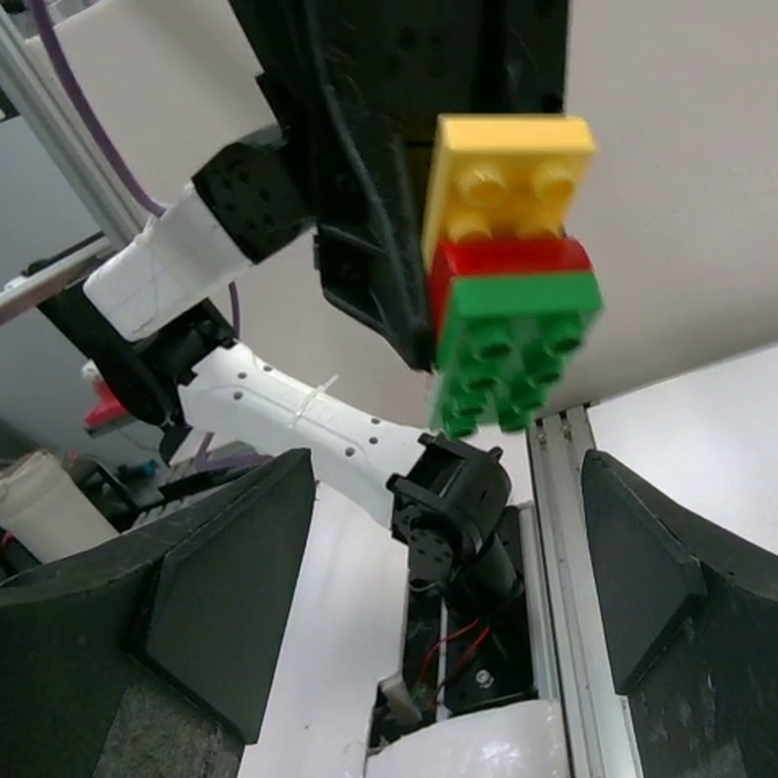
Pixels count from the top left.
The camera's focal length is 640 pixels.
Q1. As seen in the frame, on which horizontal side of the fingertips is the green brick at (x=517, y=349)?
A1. right

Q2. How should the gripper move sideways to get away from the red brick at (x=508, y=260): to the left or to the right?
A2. left

